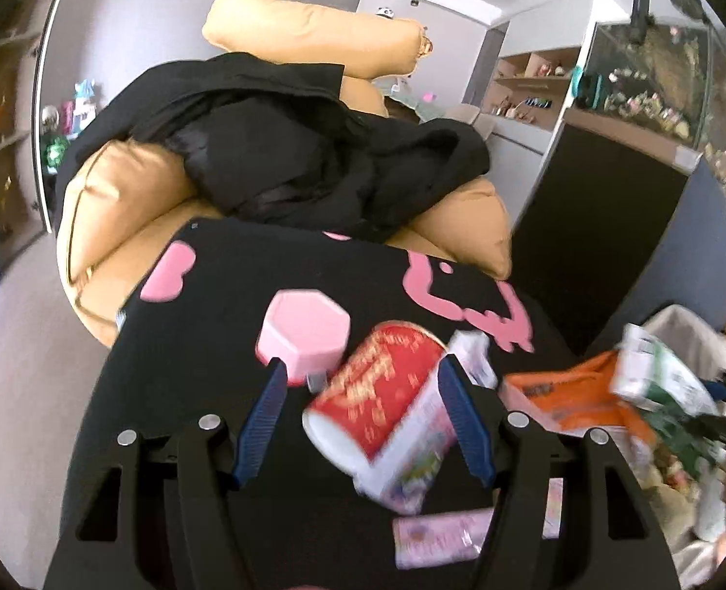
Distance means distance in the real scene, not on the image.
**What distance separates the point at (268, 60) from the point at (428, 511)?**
Just about 92.0 centimetres.

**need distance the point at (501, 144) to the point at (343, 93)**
~214.6 centimetres

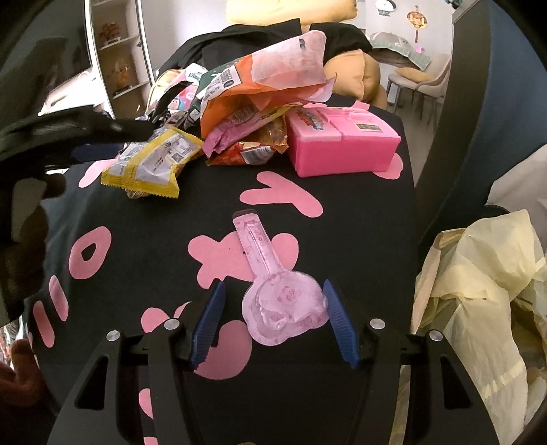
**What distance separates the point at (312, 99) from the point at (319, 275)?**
Just about 13.2 centimetres.

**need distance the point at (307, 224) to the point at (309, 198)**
~2.9 centimetres

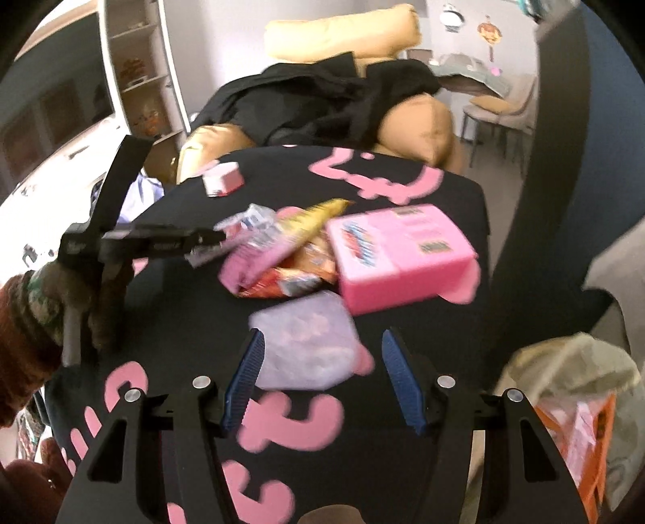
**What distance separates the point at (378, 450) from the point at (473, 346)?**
Just about 10.7 centimetres.

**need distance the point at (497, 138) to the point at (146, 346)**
~336.9 centimetres

